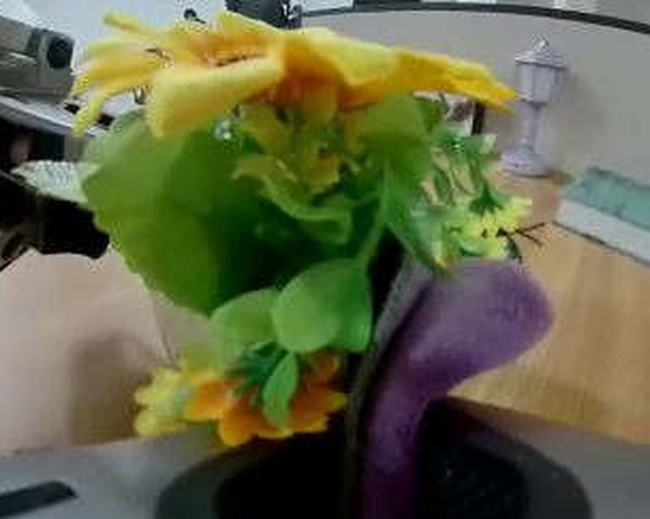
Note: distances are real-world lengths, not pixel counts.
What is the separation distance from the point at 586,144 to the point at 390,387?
506 millimetres

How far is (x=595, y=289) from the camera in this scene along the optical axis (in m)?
0.20

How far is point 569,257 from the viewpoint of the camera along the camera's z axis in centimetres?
23.6

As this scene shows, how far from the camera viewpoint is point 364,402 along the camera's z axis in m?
0.09

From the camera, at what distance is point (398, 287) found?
85mm

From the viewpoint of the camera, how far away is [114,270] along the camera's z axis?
0.26 metres

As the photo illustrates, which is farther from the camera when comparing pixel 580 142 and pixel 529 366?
pixel 580 142

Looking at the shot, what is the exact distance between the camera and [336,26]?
586 millimetres

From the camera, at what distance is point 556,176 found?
398 mm

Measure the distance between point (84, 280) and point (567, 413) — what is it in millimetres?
350

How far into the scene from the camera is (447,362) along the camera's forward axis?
81mm

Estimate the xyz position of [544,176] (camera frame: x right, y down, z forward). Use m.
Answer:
(0.323, -0.122, 0.397)

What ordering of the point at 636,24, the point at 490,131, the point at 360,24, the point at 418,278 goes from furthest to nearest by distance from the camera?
the point at 360,24
the point at 490,131
the point at 636,24
the point at 418,278

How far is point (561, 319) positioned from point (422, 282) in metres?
0.17

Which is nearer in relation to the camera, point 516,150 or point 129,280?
point 129,280

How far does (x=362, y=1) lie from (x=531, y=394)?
1.37m

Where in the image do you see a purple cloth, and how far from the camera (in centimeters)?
[430, 374], 8.2 centimeters

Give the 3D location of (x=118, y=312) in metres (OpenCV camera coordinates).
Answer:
(-0.149, 0.040, 0.217)
